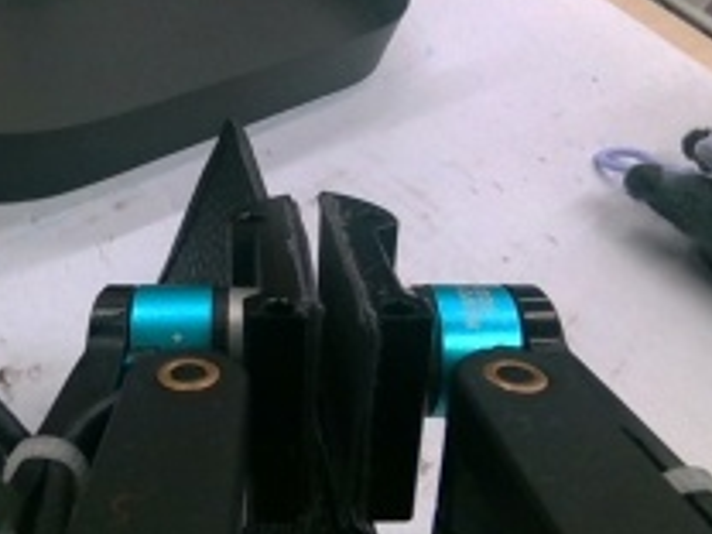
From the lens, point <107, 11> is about 12.1 inches away.
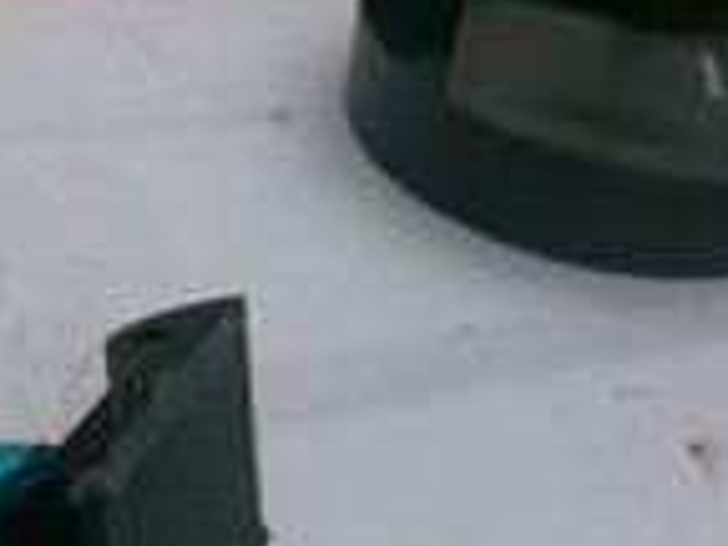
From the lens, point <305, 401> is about 8.8 inches away.
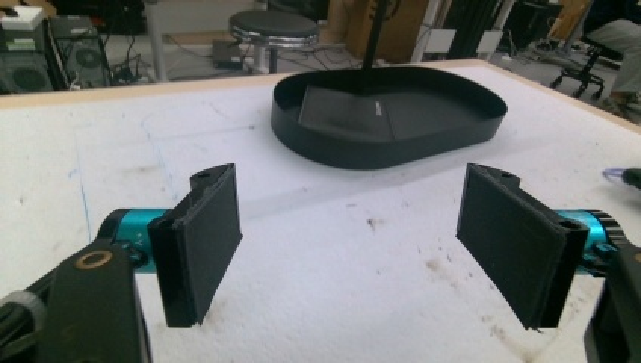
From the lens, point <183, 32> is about 65.7 inches away.
